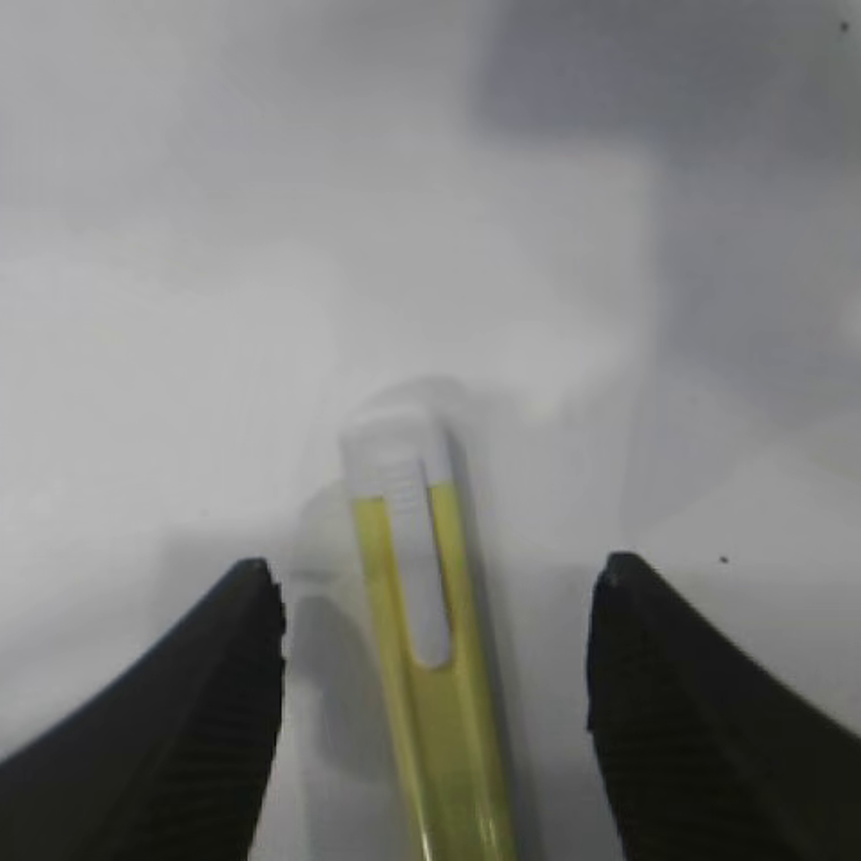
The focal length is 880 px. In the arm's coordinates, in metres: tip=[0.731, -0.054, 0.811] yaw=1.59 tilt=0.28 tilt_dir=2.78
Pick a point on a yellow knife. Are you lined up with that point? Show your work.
Yellow knife: pixel (434, 666)
Going straight down, the gripper lands at: (426, 564)
Error right in the image ~ 0.001 m
Error up in the image ~ -0.014 m
Image right, in the arm's axes = (cos(yaw), sin(yaw)) = (cos(1.59), sin(1.59)) = (-0.019, 1.000)
Image up, in the arm's axes = (-sin(yaw), cos(yaw)) = (-1.000, -0.019)
Move = error right * image right + error up * image up = 0.001 * (-0.019, 1.000) + (-0.014) * (-1.000, -0.019) = (0.014, 0.001) m
New position = tip + move = (0.731, -0.054) + (0.014, 0.001) = (0.745, -0.053) m
Length of the move = sqrt(0.014**2 + 0.001**2) = 0.014 m
Lined up (within 0.02 m)? 0.014 < 0.02, so yes
